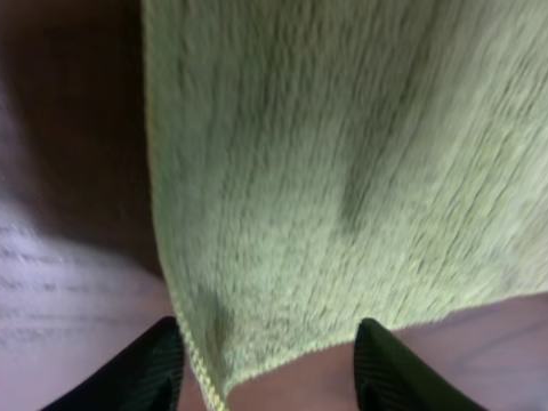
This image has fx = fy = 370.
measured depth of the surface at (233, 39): 70 millimetres
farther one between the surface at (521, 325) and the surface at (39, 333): The surface at (521, 325)
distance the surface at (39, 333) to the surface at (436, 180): 125 millimetres
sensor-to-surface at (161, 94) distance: 69 millimetres
